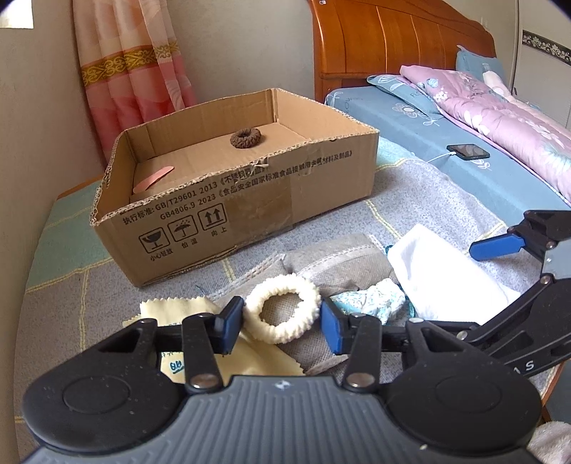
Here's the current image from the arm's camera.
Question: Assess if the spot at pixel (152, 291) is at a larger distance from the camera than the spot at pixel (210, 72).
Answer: No

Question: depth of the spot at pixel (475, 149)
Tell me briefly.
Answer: The camera is 613 millimeters from the spot at pixel (475, 149).

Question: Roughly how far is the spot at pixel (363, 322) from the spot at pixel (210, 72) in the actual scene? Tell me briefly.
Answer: roughly 1207 millimeters

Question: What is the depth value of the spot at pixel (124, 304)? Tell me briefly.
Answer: About 192 millimeters from the camera.

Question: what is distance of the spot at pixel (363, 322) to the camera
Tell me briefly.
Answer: About 96 millimeters from the camera.

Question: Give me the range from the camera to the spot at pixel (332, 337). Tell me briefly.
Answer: About 109 millimeters.

